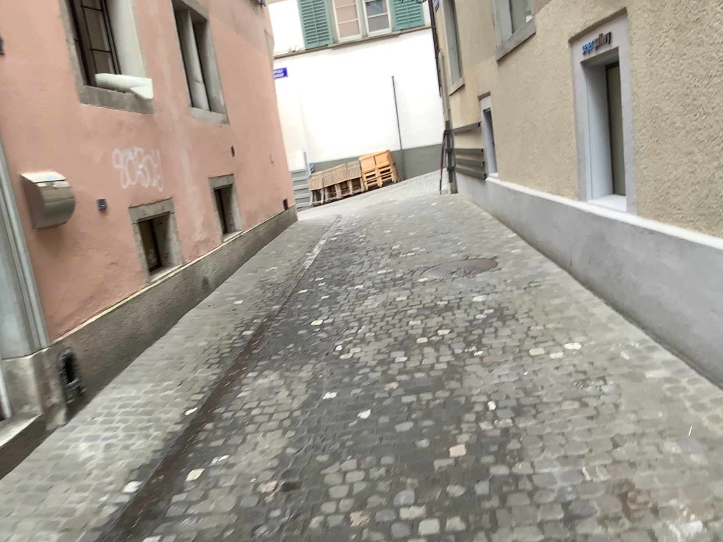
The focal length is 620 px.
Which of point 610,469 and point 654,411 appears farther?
point 654,411

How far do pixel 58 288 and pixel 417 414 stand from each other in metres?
2.29

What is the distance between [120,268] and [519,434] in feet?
10.7

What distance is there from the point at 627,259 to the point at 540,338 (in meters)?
0.72

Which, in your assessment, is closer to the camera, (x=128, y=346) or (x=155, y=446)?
(x=155, y=446)

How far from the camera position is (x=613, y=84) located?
4.08m

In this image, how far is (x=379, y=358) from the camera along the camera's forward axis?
4054mm

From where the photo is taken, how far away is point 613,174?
424cm

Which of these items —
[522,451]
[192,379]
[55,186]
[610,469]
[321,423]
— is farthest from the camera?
[192,379]

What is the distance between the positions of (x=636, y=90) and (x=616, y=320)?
1415 millimetres

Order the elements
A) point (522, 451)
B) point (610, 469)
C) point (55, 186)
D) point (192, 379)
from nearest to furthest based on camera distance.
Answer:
point (610, 469)
point (522, 451)
point (55, 186)
point (192, 379)

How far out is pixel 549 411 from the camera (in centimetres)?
297

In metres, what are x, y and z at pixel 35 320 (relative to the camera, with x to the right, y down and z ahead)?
(-1.87, 0.29, 3.56)

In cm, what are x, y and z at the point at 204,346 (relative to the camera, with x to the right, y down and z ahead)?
(-122, 59, 484)

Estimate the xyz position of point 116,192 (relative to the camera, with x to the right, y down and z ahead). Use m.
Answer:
(-1.93, -0.62, 4.91)

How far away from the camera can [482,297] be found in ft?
16.2

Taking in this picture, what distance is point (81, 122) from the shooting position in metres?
4.43

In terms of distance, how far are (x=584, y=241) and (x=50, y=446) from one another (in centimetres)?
377

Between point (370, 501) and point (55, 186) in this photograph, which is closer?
point (370, 501)

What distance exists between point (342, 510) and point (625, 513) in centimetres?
105

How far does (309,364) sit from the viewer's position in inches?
164

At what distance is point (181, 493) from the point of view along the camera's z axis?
2842 mm

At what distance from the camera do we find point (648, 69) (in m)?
3.29
